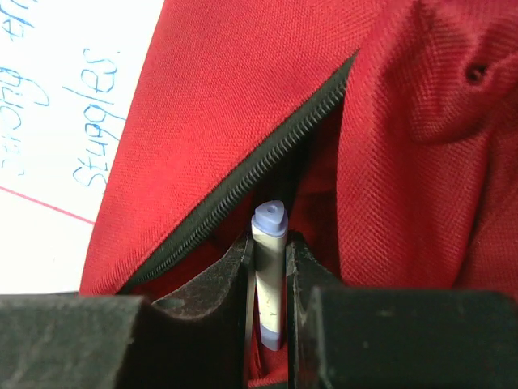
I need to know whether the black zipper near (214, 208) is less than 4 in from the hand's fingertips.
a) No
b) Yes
b
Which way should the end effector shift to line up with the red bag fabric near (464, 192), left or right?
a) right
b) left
a
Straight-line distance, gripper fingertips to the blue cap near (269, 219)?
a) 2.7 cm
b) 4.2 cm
a
